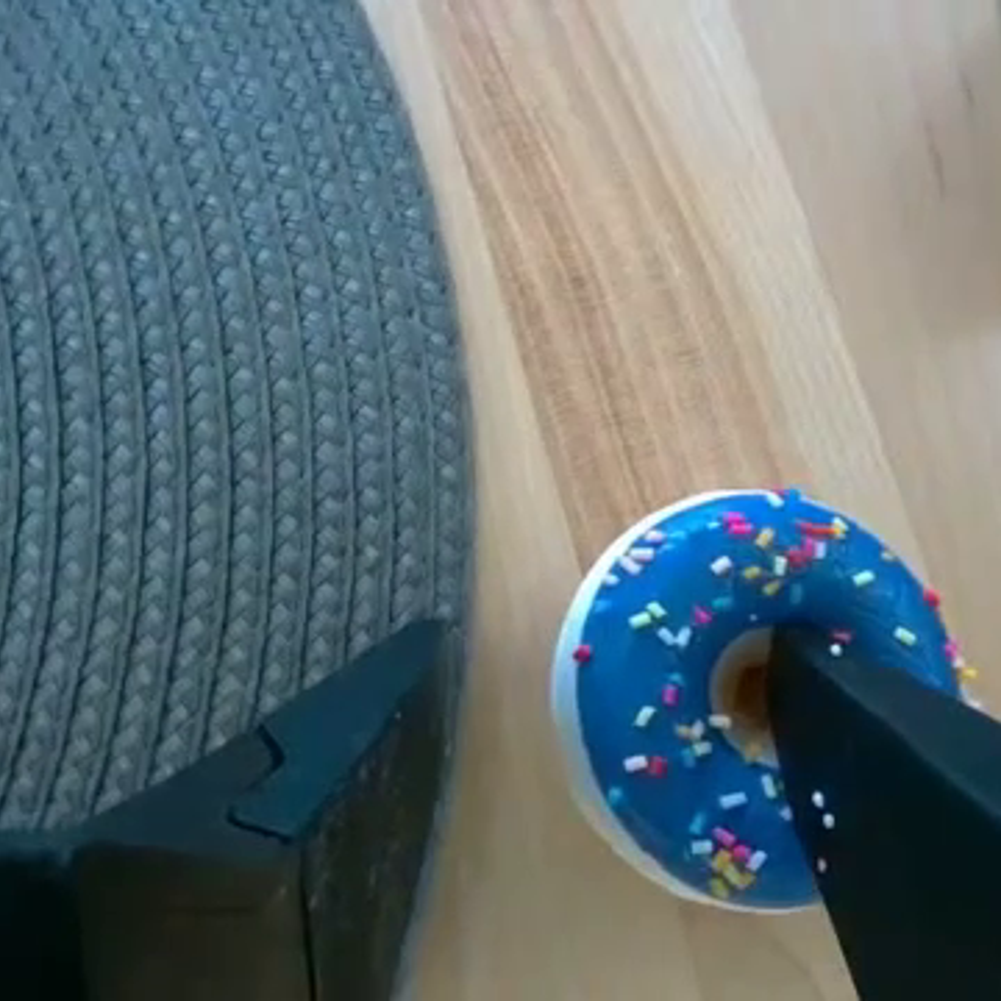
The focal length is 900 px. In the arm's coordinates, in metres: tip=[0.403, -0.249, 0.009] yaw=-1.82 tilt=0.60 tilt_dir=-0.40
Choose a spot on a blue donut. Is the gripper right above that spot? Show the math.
Blue donut: at (752, 682)
Spot straight below the gripper: (591, 666)
Gap right in the picture ≈ 0.016 m
Gap up in the picture ≈ -0.003 m
Picture right, in the arm's axes = (cos(yaw), sin(yaw)) = (cos(-1.82), sin(-1.82)) = (-0.247, -0.969)
Picture up, in the arm's axes = (-sin(yaw), cos(yaw)) = (0.969, -0.247)
Move = gap right × picture right + gap up × picture up = 0.016 × (-0.247, -0.969) + (-0.003) × (0.969, -0.247) = (-0.007, -0.015) m
Target = tip + move = (0.403, -0.249) + (-0.007, -0.015) = (0.396, -0.264) m
Distance to move = √((-0.007)² + (-0.015)²) = 0.017 m
Lined up (within 0.02 m)? 0.017 < 0.02, so yes
